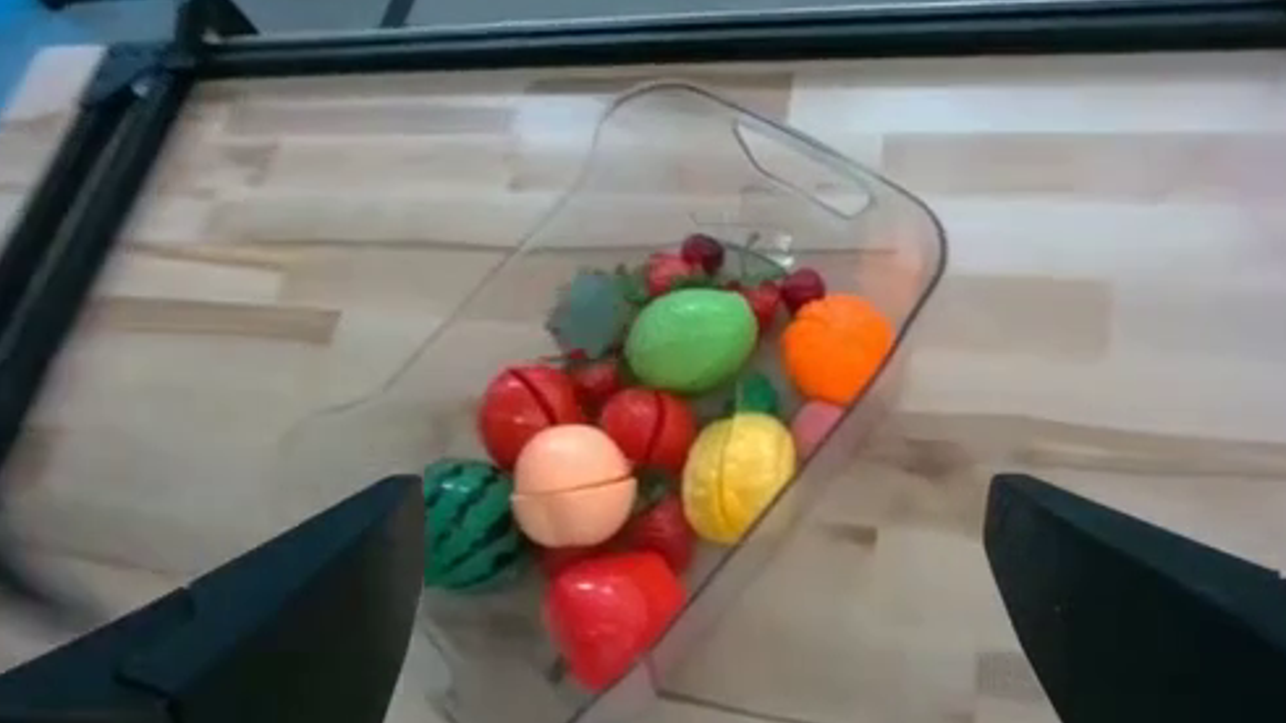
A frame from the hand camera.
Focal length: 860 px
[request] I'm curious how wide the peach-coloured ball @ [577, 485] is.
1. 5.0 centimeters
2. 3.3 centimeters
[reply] 1.
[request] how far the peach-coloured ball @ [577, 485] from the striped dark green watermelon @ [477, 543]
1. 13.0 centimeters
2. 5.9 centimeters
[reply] 2.
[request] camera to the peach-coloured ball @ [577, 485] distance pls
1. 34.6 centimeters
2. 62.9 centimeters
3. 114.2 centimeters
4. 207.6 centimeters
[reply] 1.
